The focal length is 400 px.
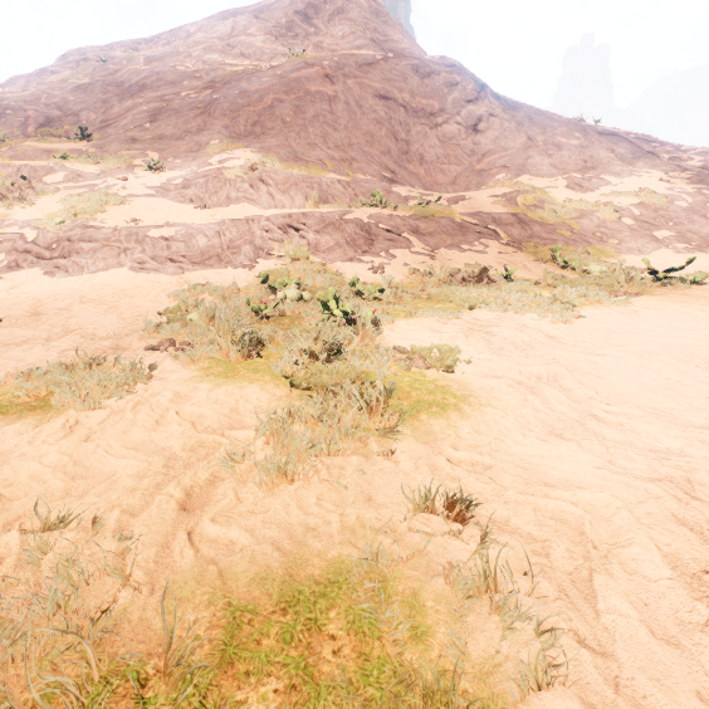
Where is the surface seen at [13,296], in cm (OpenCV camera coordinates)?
(-641, -110, 746)

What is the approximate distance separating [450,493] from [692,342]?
418cm

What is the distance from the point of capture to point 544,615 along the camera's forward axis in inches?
56.9

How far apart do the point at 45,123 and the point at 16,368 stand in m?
23.9

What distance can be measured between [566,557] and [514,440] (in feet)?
3.11

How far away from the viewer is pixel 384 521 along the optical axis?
1860mm

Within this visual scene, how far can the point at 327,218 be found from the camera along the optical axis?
34.8 ft

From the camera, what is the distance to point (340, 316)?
5.44 m

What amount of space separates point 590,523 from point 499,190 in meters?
15.0

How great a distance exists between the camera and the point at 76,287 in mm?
8110

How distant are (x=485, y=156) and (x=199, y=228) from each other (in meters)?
15.3

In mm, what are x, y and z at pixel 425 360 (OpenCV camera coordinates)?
(716, 53, 4075)

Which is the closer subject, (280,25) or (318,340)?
(318,340)

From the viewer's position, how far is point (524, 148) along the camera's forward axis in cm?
1920

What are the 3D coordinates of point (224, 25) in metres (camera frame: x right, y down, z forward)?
(-9.88, -24.96, 29.50)

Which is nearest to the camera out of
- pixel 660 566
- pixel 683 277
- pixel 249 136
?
pixel 660 566

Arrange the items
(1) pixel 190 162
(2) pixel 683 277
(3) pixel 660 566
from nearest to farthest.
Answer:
(3) pixel 660 566 < (2) pixel 683 277 < (1) pixel 190 162

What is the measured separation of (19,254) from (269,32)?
2852cm

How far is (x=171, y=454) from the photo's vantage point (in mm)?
2505

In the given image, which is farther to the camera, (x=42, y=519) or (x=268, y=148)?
(x=268, y=148)

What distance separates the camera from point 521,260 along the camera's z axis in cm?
1056

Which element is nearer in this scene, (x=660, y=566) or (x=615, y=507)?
(x=660, y=566)

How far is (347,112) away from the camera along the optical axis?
1743 cm
